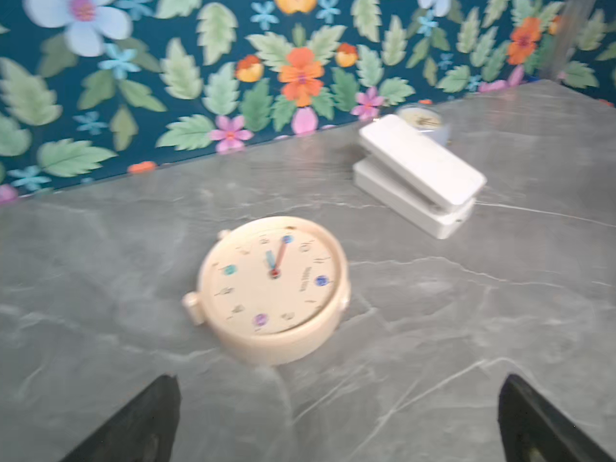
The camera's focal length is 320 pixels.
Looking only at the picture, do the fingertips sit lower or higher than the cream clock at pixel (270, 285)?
lower

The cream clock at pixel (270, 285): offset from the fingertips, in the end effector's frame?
left by 5.7 cm; down by 9.0 cm; forward by 15.7 cm

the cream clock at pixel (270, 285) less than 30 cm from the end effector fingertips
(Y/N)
Y

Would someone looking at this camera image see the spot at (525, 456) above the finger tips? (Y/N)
N

